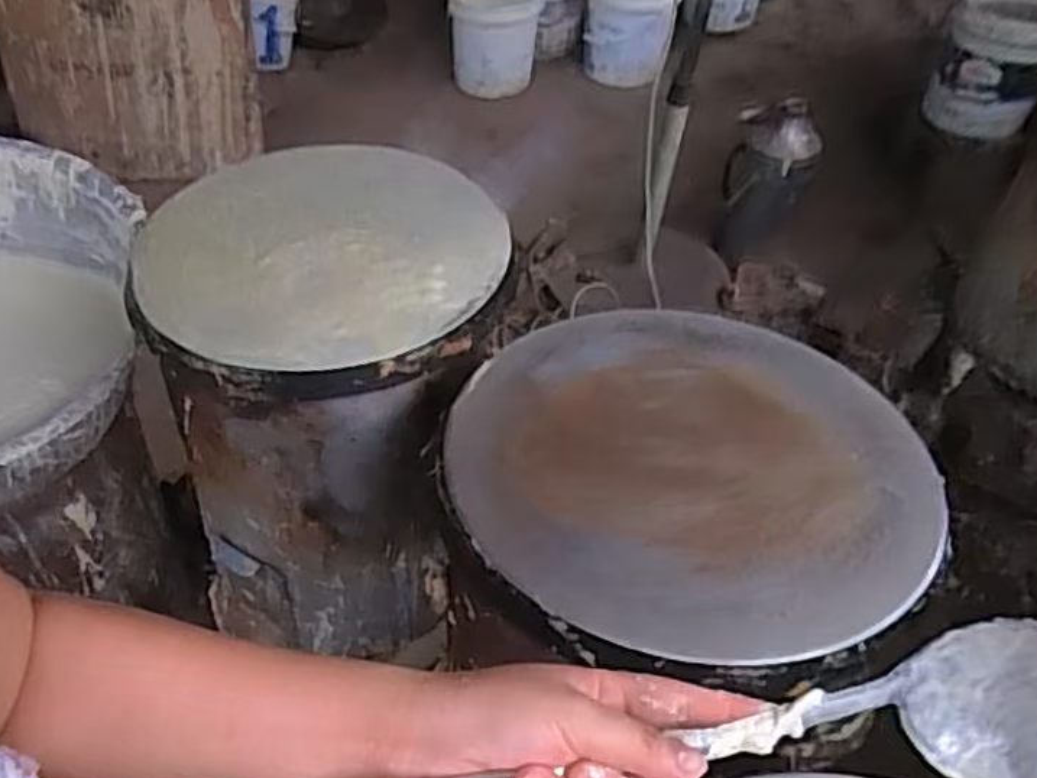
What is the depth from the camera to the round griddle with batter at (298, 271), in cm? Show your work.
Opposite edges: (131, 257), (510, 257)
Real size across the line of sight: about 37.7 cm
Apparent size = 510 - 131 = 379 px
Focal length: about 930 px
Distance from the camera = focal length * real size / apparent size = 930 * 37.7 / 379 = 92.5 cm
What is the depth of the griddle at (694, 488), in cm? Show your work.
Opposite edges: (444, 494), (947, 497)
Real size across the line of sight: about 39.1 cm
Apparent size = sqrt((947 - 444)^2 + (497 - 494)^2) = 503 px
Distance from the camera = focal length * real size / apparent size = 930 * 39.1 / 503 = 72.3 cm
